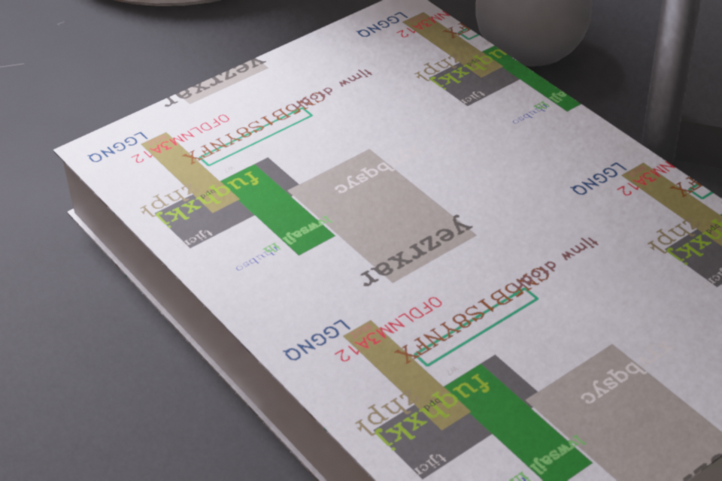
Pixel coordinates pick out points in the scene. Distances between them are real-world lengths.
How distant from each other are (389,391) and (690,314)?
0.292 feet

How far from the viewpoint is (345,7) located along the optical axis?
1.833 ft

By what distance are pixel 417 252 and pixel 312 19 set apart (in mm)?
170

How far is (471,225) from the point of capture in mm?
422

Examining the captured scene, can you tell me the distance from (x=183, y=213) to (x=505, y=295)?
103 millimetres

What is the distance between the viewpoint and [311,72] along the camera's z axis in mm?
480

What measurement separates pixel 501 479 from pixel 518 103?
15.5cm

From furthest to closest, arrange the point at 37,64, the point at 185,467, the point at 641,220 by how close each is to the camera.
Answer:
the point at 37,64 → the point at 641,220 → the point at 185,467

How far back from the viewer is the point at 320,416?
36.9 cm

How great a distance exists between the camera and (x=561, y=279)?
404 mm

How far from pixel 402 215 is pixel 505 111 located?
0.061 m

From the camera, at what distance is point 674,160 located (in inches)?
19.10

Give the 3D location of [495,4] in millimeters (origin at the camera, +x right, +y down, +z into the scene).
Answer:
(48, -85, 503)

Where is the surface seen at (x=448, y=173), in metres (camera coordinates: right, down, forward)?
(0.028, -0.021, 0.440)

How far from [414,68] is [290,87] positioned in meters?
0.043

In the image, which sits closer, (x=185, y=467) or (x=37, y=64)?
(x=185, y=467)

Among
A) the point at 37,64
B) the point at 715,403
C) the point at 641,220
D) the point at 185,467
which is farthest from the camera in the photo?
the point at 37,64

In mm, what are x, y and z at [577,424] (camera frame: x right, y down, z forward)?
(56, 48, 365)

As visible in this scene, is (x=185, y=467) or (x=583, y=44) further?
(x=583, y=44)

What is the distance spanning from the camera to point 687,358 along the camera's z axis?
1.250ft

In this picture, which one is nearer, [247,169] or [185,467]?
[185,467]

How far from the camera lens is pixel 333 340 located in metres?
0.389

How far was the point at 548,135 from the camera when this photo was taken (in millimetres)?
452
